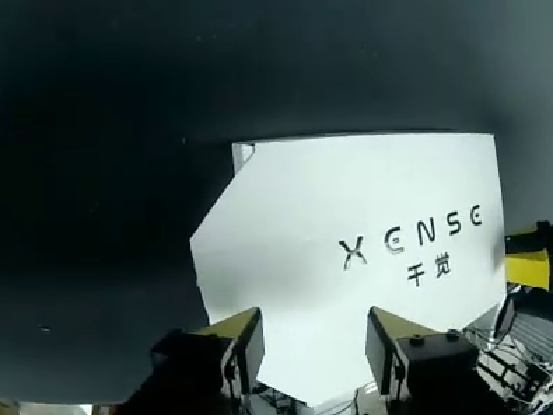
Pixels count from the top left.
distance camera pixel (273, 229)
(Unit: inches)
Approximately 5.8 in.
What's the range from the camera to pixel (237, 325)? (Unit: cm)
Around 9.9 cm.
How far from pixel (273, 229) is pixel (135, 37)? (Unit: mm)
Just about 138 mm.
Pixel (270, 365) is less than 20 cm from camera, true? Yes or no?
yes
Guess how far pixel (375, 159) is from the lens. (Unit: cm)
Its depth is about 16.0 cm.
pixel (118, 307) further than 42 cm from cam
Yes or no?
no
